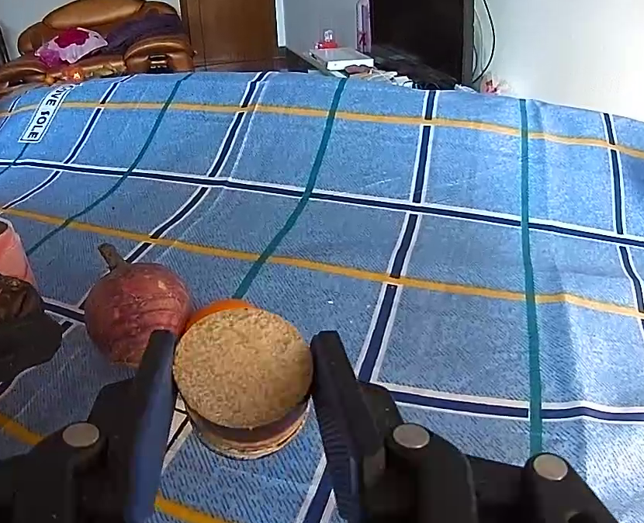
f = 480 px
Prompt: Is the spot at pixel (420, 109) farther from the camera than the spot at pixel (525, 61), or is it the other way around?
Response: the spot at pixel (525, 61)

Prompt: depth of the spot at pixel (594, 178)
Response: around 31.0 cm

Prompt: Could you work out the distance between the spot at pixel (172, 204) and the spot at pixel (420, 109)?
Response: around 20.4 cm

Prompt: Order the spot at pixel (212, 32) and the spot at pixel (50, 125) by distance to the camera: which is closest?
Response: the spot at pixel (50, 125)

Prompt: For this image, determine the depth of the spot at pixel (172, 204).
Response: around 33.5 cm

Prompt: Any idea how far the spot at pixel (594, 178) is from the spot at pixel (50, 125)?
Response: around 50.1 cm

